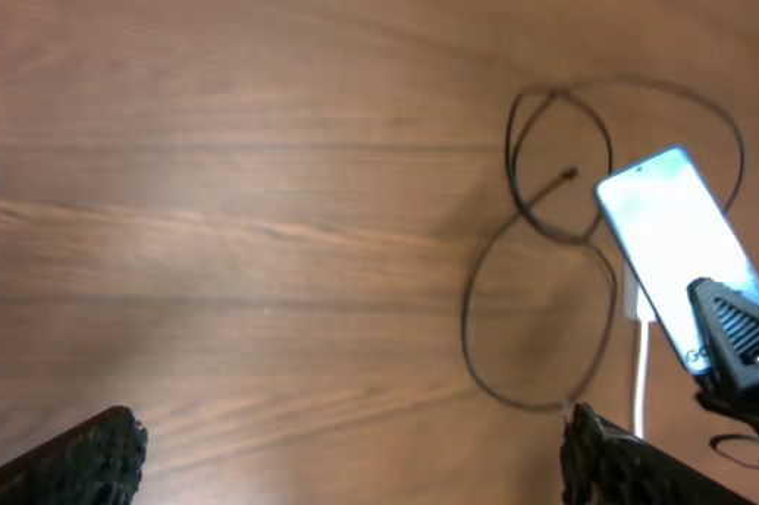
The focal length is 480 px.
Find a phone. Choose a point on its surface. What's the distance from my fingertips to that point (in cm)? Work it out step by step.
Where the fingertips would meet: pixel (354, 433), depth: about 9.5 cm
Phone: pixel (662, 213), depth: about 36.3 cm
Ahead = object depth - fingertip depth = 36.3 - 9.5 = 26.8 cm
Right of the fingertips: about 23.3 cm
Down from the fingertips: about -7.3 cm
Straight-line distance = sqrt(ahead^2 + right^2 + down^2) = sqrt(26.8^2 + 23.3^2 + (-7.3)^2) = 36.3 cm
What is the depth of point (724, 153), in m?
0.754
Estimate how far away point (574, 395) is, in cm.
62.5
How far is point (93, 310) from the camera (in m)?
0.385
